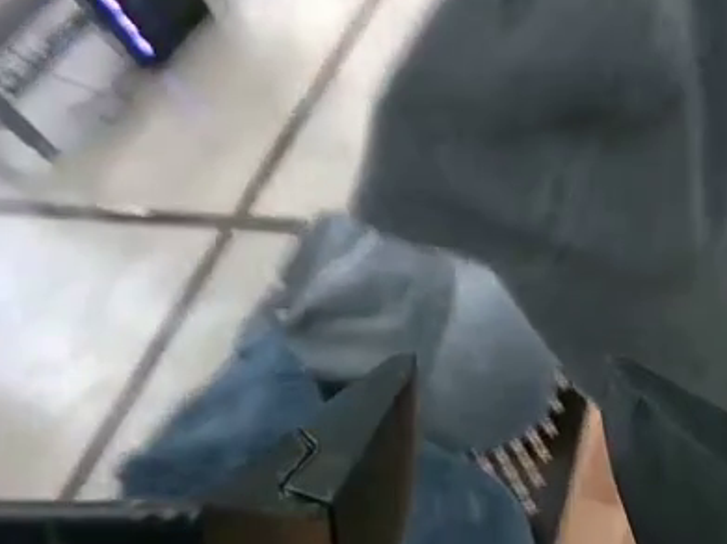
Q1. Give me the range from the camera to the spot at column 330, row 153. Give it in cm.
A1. 238.8 centimeters

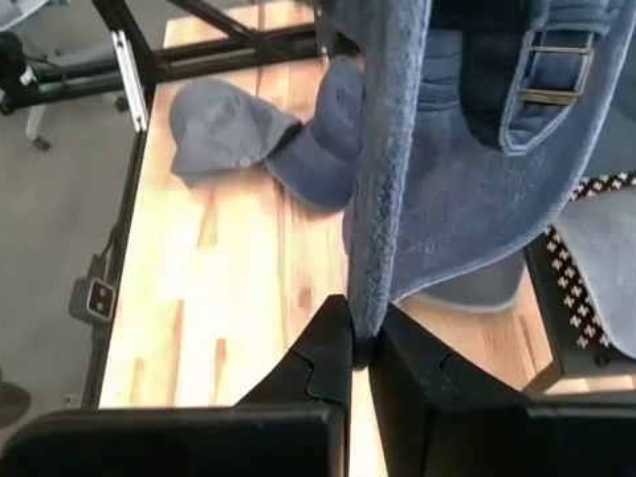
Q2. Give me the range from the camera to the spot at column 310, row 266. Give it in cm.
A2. 55.2 centimeters

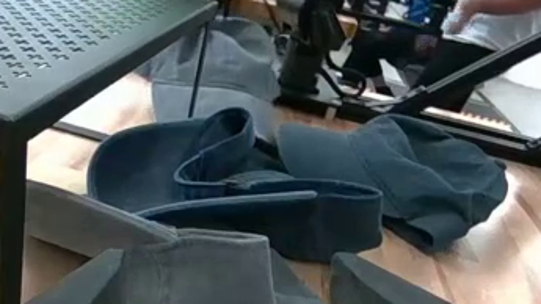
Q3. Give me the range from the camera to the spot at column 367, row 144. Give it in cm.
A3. 51.7 centimeters

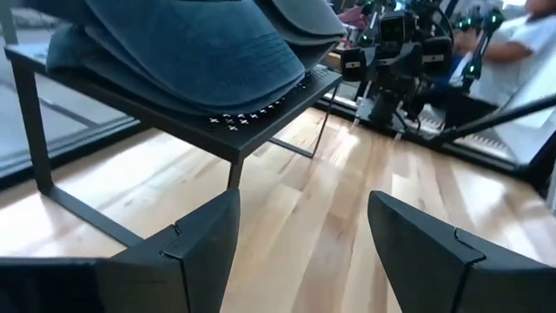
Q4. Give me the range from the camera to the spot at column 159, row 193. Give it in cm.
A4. 35.0 centimeters

